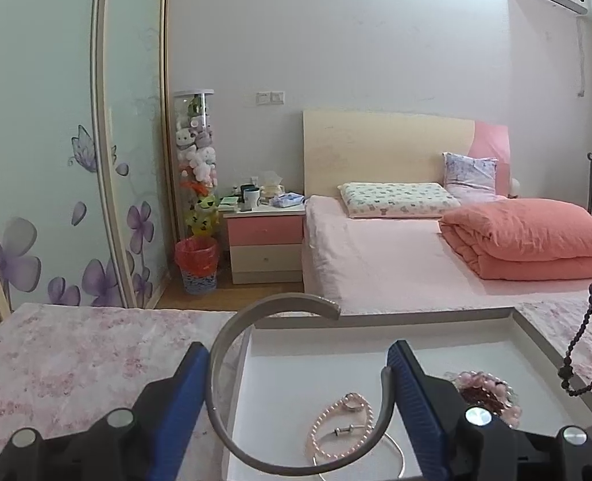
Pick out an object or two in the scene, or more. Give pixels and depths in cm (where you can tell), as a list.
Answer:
- pink bead bracelet (486, 393)
- grey open bangle (219, 347)
- thin silver bangle (397, 459)
- pearl bracelet (336, 427)
- dark bead string (589, 347)
- bed (417, 255): 141.9 cm

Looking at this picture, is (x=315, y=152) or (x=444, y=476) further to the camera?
(x=315, y=152)

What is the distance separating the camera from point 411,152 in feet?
7.215

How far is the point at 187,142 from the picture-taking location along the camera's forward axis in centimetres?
201.0

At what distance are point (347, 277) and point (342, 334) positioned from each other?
0.878 metres

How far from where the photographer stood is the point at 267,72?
2095mm

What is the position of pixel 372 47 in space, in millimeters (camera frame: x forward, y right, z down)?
(2053, 501, -1286)

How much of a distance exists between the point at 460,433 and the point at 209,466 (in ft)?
0.769

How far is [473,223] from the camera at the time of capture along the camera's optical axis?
1.293 metres

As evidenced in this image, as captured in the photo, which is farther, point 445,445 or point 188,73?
point 188,73

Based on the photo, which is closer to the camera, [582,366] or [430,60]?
[582,366]

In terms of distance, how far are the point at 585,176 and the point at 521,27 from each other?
141.5 cm

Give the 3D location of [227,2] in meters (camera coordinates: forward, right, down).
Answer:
(1.921, -0.457, -1.586)

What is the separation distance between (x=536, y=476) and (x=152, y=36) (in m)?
2.370

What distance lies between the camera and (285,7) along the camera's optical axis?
1.954 metres

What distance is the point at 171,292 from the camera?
6.768ft

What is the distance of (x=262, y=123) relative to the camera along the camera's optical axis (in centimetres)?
219.9

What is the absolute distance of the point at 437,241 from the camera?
5.129ft
